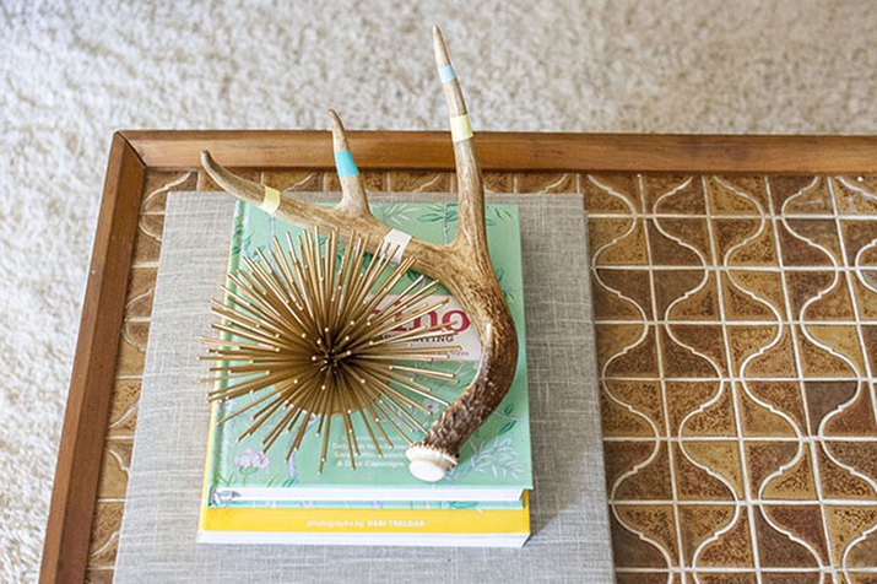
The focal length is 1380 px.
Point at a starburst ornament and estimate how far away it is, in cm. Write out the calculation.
Pixel: (326, 344)
Endpoints: (214, 324), (451, 376)
Span in the image = √((451 − 214)² + (376 − 324)²) = 243 px
Physical span ≈ 15.2 cm
Distance = focal length × physical span / span in the image = 1380 × 15.2 / 243 = 86.3 cm
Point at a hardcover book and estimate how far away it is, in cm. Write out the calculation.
Pixel: (386, 468)
Endpoints: (202, 519), (521, 286)
Span in the image = √((521 − 202)² + (519 − 286)²) = 395 px
Physical span ≈ 25.1 cm
Distance = focal length × physical span / span in the image = 1380 × 25.1 / 395 = 87.7 cm
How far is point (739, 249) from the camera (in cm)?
101.2
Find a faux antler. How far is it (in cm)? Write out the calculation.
Pixel: (429, 259)
Endpoints: (334, 112), (488, 414)
Span in the image = √((488 − 334)² + (414 − 112)²) = 339 px
Physical span ≈ 22.5 cm
Distance = focal length × physical span / span in the image = 1380 × 22.5 / 339 = 91.6 cm
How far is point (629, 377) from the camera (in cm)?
96.6
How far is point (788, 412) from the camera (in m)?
0.961
